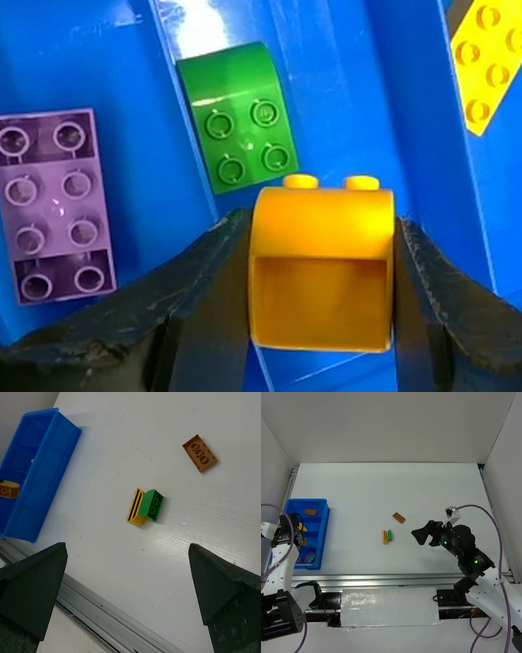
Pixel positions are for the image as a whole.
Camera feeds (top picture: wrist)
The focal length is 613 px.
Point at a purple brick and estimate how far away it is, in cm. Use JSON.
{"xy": [52, 202], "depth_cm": 19.2}
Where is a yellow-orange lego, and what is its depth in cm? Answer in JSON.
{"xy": [322, 265], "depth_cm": 13.9}
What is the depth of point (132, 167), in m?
0.22
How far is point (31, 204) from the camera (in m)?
0.19
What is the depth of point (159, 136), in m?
0.22
